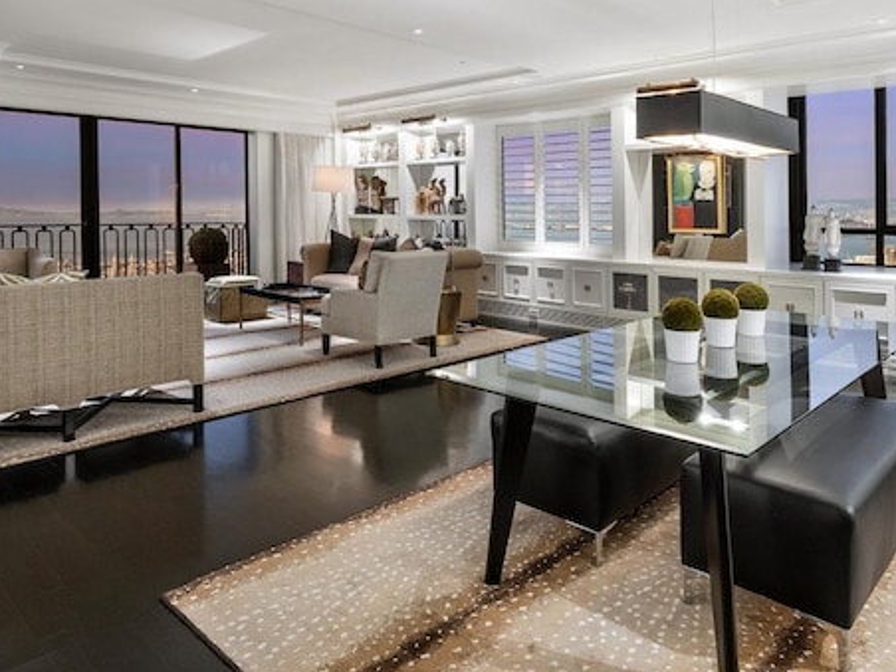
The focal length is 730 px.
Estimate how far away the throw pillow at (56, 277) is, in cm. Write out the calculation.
Edges: (33, 278), (86, 275)
Actual size ~ 28.1 cm
Size in pixels = sqrt((86 - 33)**2 + (278 - 275)**2) = 53 px
Depth = focal length * actual size / size in pixels = 730 * 28.1 / 53 = 387.0 cm
